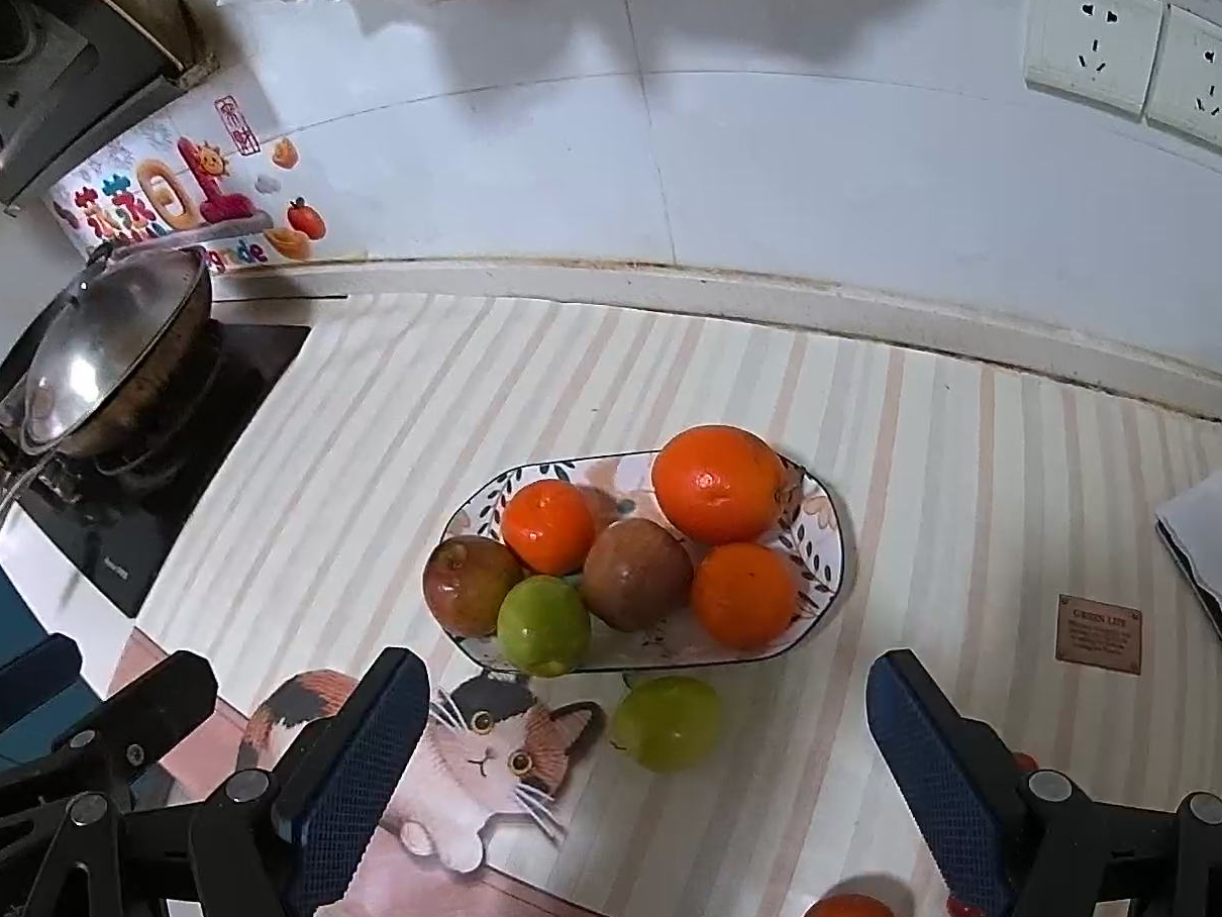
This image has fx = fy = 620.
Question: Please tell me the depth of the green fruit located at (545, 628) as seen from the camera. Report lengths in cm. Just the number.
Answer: 33.8

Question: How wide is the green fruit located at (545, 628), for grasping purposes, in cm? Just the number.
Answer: 5.4

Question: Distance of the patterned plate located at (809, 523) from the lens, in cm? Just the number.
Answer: 40.2

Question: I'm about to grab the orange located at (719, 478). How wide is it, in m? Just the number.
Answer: 0.081

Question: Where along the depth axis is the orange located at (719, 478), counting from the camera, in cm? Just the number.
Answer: 36.2

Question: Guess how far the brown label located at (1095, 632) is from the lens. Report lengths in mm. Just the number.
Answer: 336

